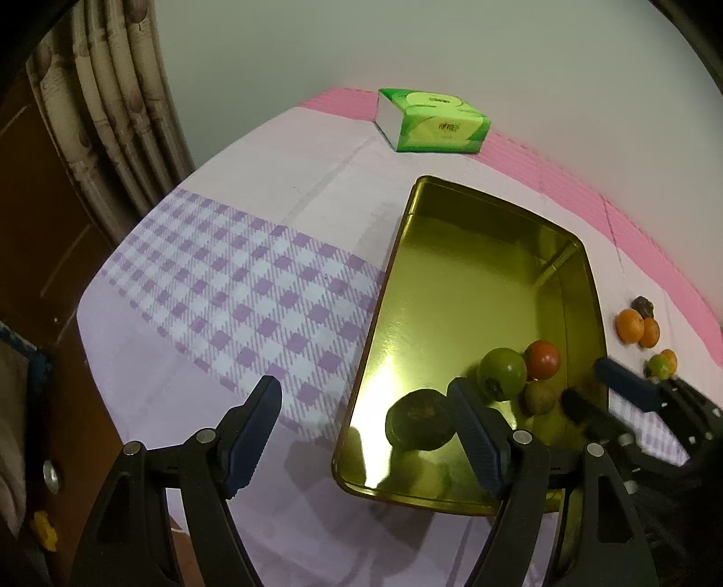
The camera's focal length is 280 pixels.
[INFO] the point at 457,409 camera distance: 9.7 centimeters.
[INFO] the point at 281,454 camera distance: 15.0 centimeters.
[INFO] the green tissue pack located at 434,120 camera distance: 27.5 centimeters.
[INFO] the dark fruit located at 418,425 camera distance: 14.1 centimeters.
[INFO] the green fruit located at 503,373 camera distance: 15.4 centimeters.
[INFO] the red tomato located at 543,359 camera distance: 16.8 centimeters.
